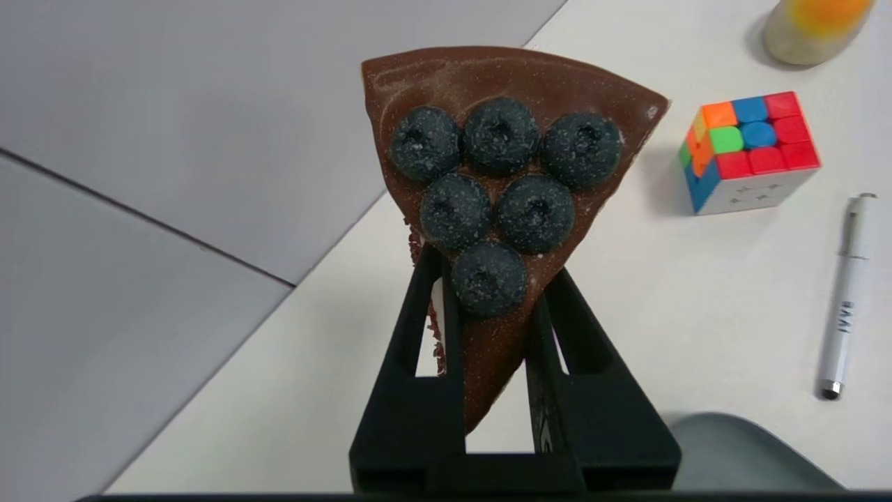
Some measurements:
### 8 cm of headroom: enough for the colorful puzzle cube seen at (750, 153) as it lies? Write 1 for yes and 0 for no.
1

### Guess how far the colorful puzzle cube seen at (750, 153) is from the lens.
27.5 cm

